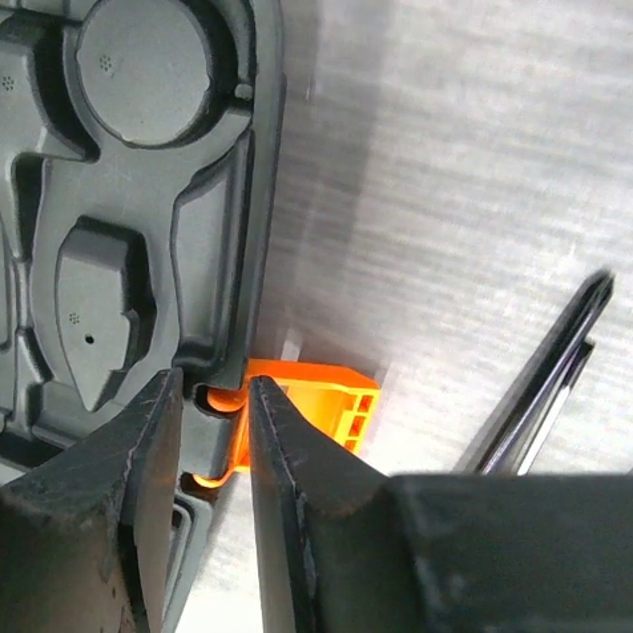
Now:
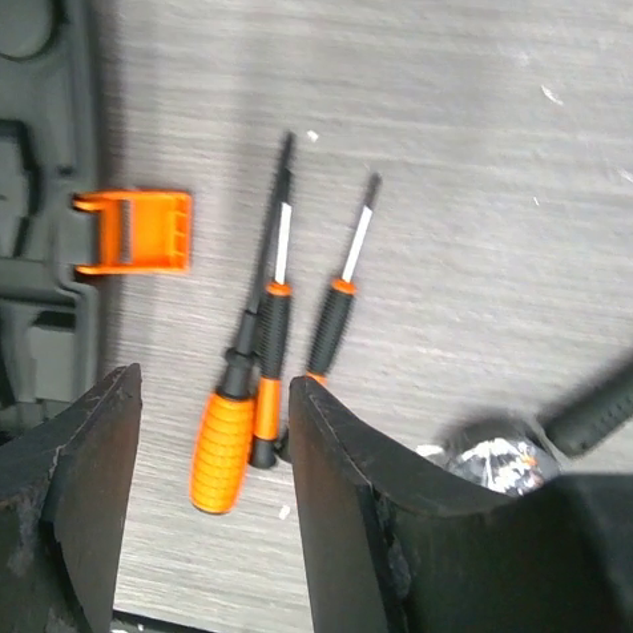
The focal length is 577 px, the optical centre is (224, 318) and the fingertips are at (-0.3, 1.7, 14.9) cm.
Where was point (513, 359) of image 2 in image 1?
out of view
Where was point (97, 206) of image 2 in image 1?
[237, 404]
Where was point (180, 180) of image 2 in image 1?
[367, 349]
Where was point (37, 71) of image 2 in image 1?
[174, 165]
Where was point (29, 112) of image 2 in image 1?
[152, 221]
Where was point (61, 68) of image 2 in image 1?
[216, 176]
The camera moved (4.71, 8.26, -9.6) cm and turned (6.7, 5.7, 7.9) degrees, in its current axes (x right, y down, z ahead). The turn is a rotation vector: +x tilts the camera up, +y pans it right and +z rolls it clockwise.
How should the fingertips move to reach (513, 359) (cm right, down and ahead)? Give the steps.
In image 1: out of view, so can't triangulate
Estimated depth ≈ 26.7 cm
Right of the camera = (x - centre x) * depth / focal length = (513 - 224) * 26.7 / 577 = 13.4 cm
Down from the camera = (y - centre y) * depth / focal length = (359 - 318) * 26.7 / 577 = 1.9 cm
Offset = (right, down, depth) - fingertips = (13.4, 1.9, 26.7) - (-0.3, 1.7, 14.9) = (13.7, 0.2, 11.8) cm
Between the fingers? no
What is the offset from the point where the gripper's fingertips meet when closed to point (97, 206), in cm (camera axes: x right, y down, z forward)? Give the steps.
In image 1: (237, 404)
Lens distortion: small
Without the rotation = (237, 404) rotated by (-6.7, -5.7, -7.9) degrees = (196, 476)
Disparity in y = 476 - 206 = 270 px
Pixels from centre = 476 - 318 = 158 px
Depth = (focal length * move down - pixels from centre * move ahead) / disparity = (577 * 8.26 - 158 * (-9.6)) / 270 = (4766.02 - (-1516.8)) / 270 = 6282.82 / 270 = 23.3 cm
Right of the camera = (x - centre x) * depth / focal length = (97 - 224) * 23.3 / 577 = -5.1 cm
Down from the camera = (y - centre y) * depth / focal length = (206 - 318) * 23.3 / 577 = -4.5 cm
Offset = (right, down, depth) - fingertips = (-5.1, -4.5, 23.3) - (-0.3, 1.7, 14.9) = (-4.8, -6.2, 8.4) cm
Between the fingers? no
